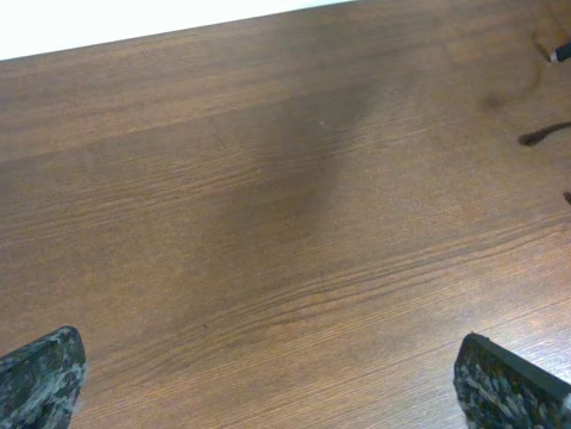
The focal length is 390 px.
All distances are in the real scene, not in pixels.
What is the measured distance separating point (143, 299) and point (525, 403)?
375 mm

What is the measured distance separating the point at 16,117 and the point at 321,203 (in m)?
0.379

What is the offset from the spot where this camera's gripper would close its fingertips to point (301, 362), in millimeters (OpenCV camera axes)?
(19, 115, 293)

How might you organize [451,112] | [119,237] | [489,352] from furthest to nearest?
[451,112]
[119,237]
[489,352]

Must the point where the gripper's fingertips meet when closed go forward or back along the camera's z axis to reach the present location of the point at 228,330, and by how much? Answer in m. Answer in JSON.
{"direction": "forward", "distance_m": 0.295}

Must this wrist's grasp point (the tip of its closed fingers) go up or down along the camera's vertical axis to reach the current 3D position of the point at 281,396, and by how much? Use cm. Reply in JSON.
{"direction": "down", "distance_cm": 14.2}

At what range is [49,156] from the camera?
0.438 meters

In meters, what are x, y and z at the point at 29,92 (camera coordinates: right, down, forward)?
(-0.316, -0.150, 0.465)

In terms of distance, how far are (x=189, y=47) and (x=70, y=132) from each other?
0.634ft

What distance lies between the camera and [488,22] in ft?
2.002

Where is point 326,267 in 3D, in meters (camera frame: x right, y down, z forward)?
(0.045, 0.058, 0.428)

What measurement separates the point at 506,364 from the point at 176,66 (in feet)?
1.704

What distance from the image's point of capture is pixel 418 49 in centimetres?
56.9

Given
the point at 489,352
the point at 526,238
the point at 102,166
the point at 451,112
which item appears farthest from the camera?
the point at 451,112

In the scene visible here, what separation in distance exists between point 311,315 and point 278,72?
321mm

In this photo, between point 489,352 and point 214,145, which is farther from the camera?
point 214,145

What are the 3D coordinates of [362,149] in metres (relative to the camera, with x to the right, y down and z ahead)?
(0.097, -0.082, 0.492)

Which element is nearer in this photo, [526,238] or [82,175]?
[82,175]

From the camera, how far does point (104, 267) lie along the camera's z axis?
0.399 m

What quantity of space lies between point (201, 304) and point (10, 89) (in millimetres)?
358

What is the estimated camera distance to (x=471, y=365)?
9.1 cm

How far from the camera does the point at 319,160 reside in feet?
1.568

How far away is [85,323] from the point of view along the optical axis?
1.235 ft

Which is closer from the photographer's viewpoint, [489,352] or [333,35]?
[489,352]

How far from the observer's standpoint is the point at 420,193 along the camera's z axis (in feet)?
1.566

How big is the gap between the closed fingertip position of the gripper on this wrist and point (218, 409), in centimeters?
31.3

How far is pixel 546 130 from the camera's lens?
540mm
